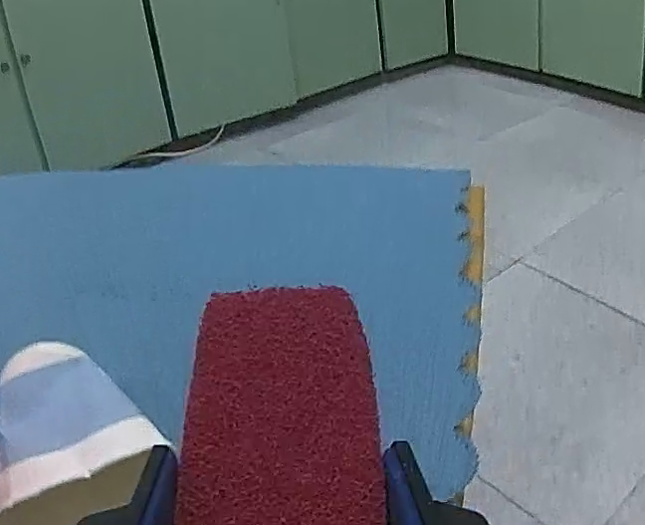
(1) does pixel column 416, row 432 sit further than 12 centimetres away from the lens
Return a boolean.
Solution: True
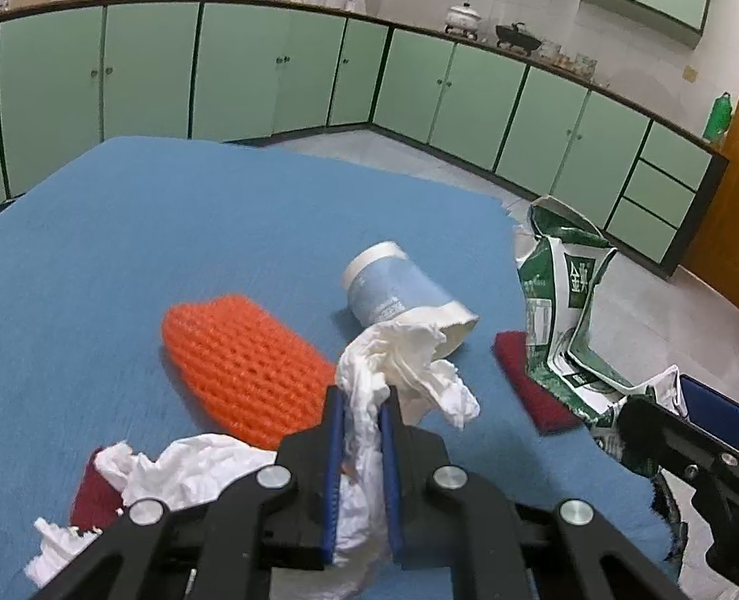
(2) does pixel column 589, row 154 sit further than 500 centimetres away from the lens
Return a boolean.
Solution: False
